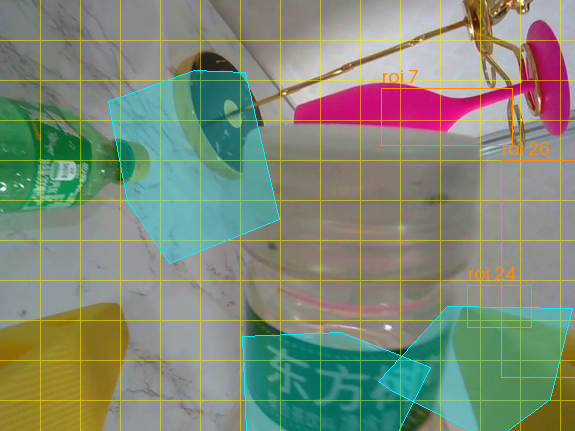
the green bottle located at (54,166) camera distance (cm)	18
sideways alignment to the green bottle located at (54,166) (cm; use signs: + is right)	-12
